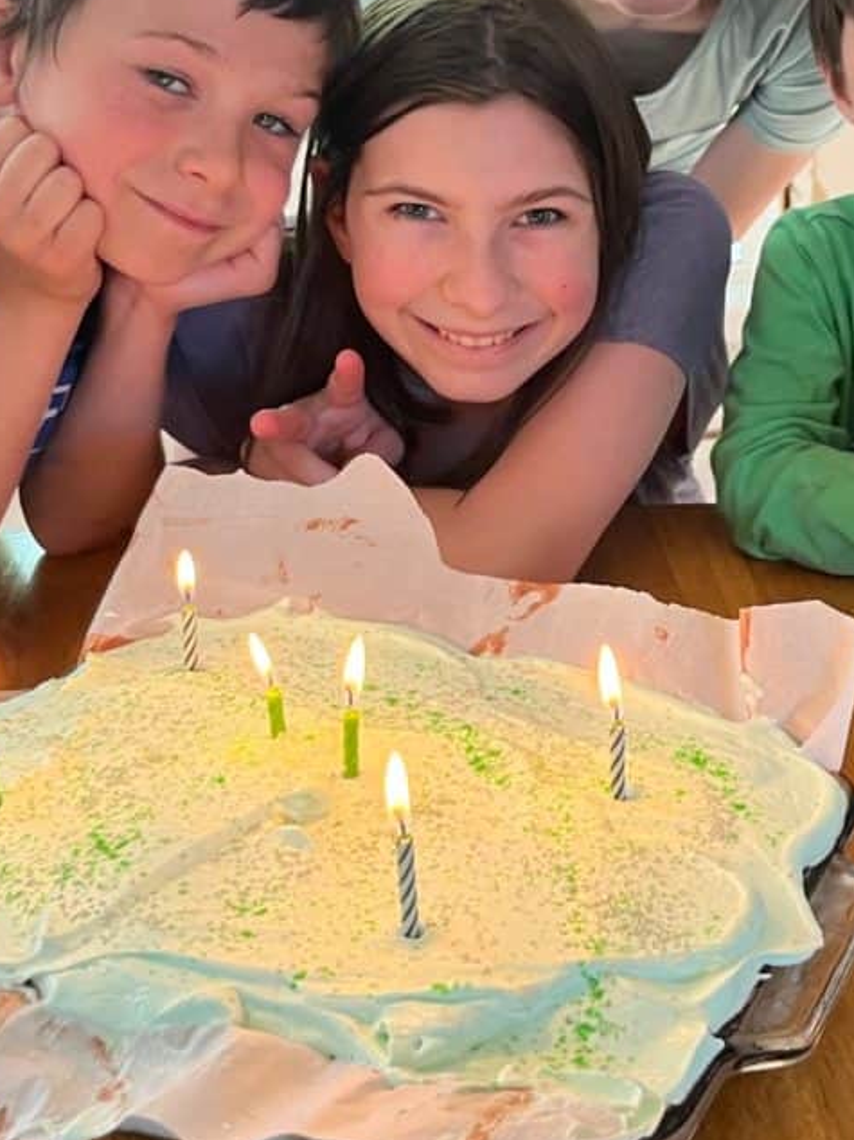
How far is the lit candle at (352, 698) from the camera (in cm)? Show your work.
Opposite edges: (356, 638), (348, 779)
Actual size ≈ 7.1 cm
Size in pixels = √((356 − 348)² + (779 − 638)²) = 141 px
Focal length ≈ 1470 px
Depth = focal length × actual size ÷ size in pixels = 1470 × 7.1 ÷ 141 = 74.0 cm
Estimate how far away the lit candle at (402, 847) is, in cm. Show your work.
Opposite edges: (392, 753), (411, 942)
Actual size ≈ 7.8 cm
Size in pixels = √((411 − 392)² + (942 − 753)²) = 190 px
Depth = focal length × actual size ÷ size in pixels = 1470 × 7.8 ÷ 190 = 60.3 cm
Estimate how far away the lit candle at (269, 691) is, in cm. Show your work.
Opposite edges: (255, 632), (281, 736)
Actual size ≈ 5.7 cm
Size in pixels = √((281 − 255)² + (736 − 632)²) = 107 px
Depth = focal length × actual size ÷ size in pixels = 1470 × 5.7 ÷ 107 = 78.3 cm
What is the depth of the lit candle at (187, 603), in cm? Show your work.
Opposite edges: (185, 549), (188, 670)
Actual size ≈ 7.0 cm
Size in pixels = √((188 − 185)² + (670 − 549)²) = 121 px
Depth = focal length × actual size ÷ size in pixels = 1470 × 7.0 ÷ 121 = 85.0 cm
